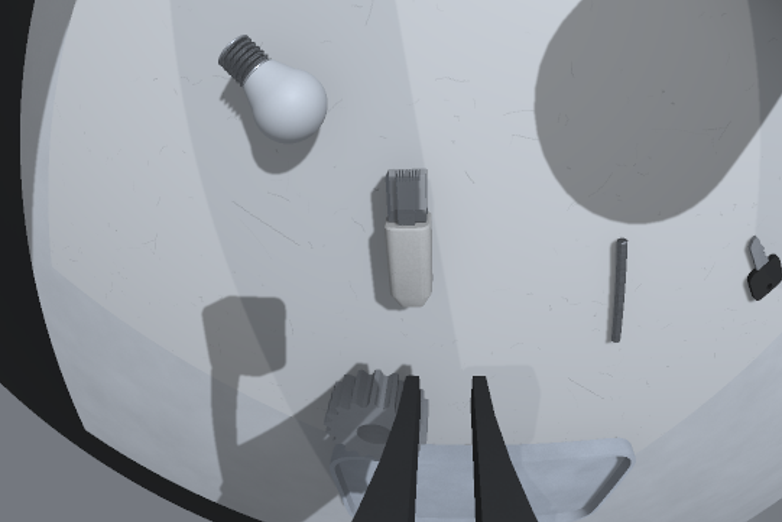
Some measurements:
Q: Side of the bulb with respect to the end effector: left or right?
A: left
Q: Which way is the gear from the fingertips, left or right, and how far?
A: left 1.3 inches
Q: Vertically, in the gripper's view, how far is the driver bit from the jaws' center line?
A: up 0.5 inches
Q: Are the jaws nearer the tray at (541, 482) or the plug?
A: the plug
